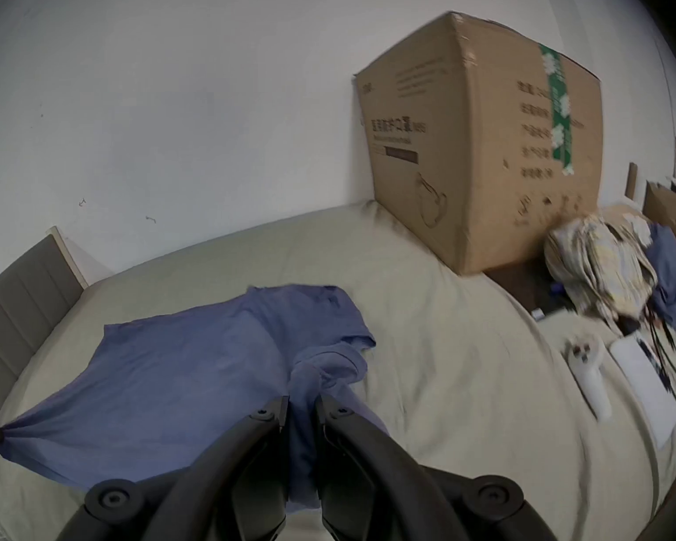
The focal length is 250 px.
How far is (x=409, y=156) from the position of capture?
0.576 meters

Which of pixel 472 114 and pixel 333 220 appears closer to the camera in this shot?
pixel 472 114

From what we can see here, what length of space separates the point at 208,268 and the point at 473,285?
69.4 centimetres

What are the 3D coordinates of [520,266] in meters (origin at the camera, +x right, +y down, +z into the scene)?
(0.412, -0.017, 0.473)

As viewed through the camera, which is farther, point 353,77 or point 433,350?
point 353,77

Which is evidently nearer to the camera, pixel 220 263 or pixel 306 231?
pixel 220 263

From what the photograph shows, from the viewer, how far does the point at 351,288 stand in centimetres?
49.3

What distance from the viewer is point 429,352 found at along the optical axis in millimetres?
333

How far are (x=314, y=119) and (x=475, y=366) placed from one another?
0.889m

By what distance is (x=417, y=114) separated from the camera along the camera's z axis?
464 millimetres

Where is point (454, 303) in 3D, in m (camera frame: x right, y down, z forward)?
(0.207, 0.054, 0.413)

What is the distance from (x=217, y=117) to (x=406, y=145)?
0.659m

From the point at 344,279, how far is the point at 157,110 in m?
0.923

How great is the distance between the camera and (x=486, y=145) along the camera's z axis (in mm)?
343

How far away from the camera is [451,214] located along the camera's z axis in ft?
1.532

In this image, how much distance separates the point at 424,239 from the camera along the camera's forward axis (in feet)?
2.004

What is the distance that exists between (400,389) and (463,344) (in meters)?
0.123

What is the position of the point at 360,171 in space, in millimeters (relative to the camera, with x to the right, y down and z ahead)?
(94, -389, 942)

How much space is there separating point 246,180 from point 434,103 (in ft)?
2.339

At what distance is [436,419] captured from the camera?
24.7 centimetres

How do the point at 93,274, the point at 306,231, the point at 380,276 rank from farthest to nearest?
the point at 93,274 > the point at 306,231 > the point at 380,276

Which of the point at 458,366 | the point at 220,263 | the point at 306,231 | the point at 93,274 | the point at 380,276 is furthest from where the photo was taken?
the point at 93,274

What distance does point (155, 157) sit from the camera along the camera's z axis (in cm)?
73.0
